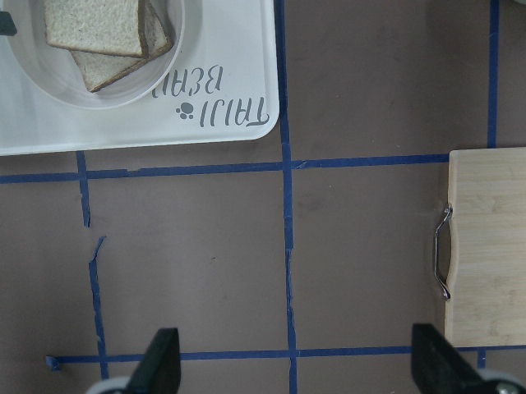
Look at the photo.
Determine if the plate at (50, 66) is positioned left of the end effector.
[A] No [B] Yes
B
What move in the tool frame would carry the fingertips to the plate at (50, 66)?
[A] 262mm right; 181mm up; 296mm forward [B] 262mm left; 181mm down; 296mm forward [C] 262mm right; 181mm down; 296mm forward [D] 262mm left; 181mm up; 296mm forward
D
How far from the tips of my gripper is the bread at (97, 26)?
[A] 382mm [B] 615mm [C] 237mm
A
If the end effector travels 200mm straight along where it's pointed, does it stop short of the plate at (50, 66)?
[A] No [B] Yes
B
